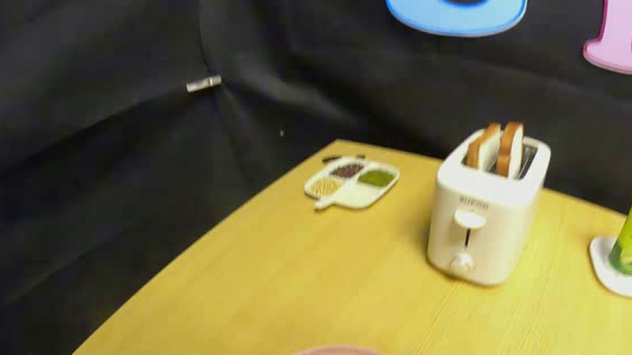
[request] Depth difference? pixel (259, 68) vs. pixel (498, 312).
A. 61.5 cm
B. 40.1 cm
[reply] A
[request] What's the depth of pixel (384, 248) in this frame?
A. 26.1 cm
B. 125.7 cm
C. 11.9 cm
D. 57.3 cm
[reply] D
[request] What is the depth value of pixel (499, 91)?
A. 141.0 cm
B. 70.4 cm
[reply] B
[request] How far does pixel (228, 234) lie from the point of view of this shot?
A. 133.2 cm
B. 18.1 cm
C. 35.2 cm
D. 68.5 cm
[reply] D
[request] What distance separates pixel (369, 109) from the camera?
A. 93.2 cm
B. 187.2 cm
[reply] A
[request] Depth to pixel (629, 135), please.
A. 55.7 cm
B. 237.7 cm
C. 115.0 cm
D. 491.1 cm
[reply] A
